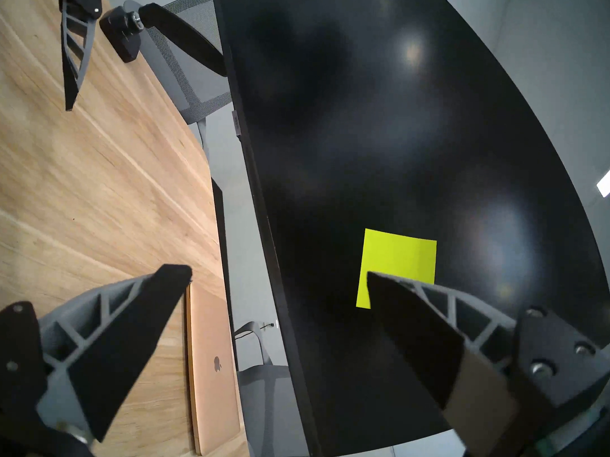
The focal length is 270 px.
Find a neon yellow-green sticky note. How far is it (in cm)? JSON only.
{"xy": [394, 255], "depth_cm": 26.5}
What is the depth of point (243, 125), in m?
0.38
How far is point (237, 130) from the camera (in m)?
0.38
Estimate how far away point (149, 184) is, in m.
0.50
